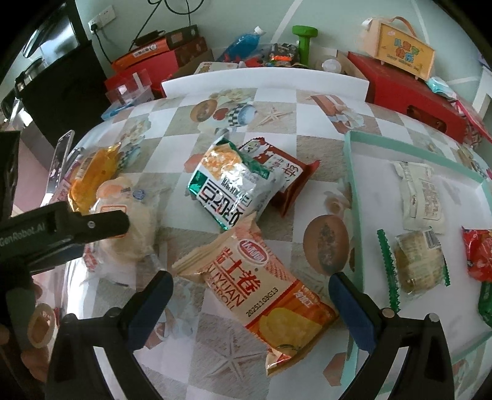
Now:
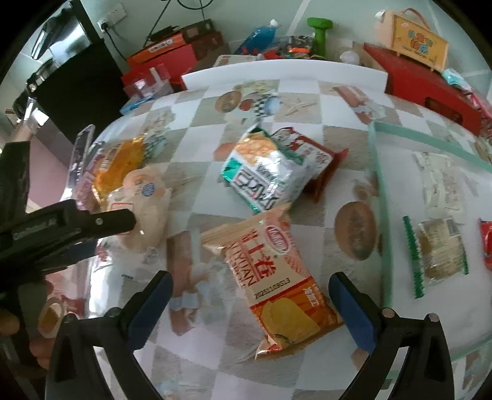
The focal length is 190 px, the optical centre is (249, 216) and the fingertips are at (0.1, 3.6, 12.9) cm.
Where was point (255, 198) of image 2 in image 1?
[221, 212]
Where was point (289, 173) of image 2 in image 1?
[253, 187]
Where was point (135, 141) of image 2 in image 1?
[110, 149]
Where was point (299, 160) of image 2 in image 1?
[265, 173]
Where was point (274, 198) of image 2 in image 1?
[238, 212]
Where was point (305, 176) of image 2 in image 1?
[271, 190]
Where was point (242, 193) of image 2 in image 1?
[208, 207]
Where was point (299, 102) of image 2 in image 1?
[274, 112]
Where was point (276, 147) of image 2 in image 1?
[241, 160]
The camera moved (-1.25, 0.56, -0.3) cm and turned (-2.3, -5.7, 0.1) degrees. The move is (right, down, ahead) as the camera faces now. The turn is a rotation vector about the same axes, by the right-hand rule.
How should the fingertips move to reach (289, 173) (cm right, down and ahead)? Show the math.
Match in image 1: (253, 187)
Lens distortion: small
With the camera's turn undone = (253, 187) rotated by (2.3, 5.7, -0.1) degrees = (272, 179)
Disparity in x = 272 - 289 = -17 px
Pixels from centre = 272 - 249 = 23 px
Depth = (focal length · move right - pixels from centre · move ahead) / disparity = (190 · (-1.25) - 23 · (-0.3)) / (-17) = (-237.5 - (-6.9)) / (-17) = -230.6 / (-17) = 13.6 cm
Right of the camera ≈ 3.0 cm
Down from the camera ≈ -3.2 cm
From the fingertips = (right, down, depth) - fingertips = (3.0, -3.2, 13.6) - (0.1, 3.6, 12.9) = (2.9, -6.8, 0.7) cm
Would the fingertips close on that exact spot? no
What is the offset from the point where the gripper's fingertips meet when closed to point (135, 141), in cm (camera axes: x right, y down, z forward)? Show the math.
Match in image 1: (110, 149)
Lens distortion: too large to triangulate
Estimated depth ≈ 20.3 cm
Right of the camera ≈ -15.0 cm
Down from the camera ≈ -10.0 cm
From the fingertips = (right, down, depth) - fingertips = (-15.0, -10.0, 20.3) - (0.1, 3.6, 12.9) = (-15.1, -13.6, 7.4) cm
Would the fingertips close on that exact spot? no
